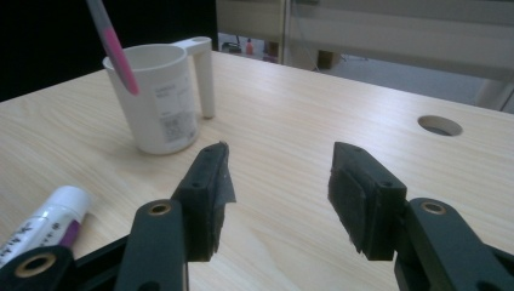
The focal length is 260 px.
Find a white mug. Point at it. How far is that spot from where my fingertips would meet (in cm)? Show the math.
Where the fingertips would meet: at (277, 165), depth ≈ 11.2 cm
White mug: at (159, 113), depth ≈ 24.7 cm
Forward = object depth - fingertip depth = 24.7 - 11.2 = 13.5 cm
Right of the fingertips ≈ -10.0 cm
Down from the fingertips ≈ -3.9 cm
Distance = sqrt(forward^2 + right^2 + down^2) = sqrt(13.5^2 + (-10.0)^2 + (-3.9)^2) = 17.2 cm
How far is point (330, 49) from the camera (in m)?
1.577
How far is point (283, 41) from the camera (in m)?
1.471
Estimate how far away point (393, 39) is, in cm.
135.0
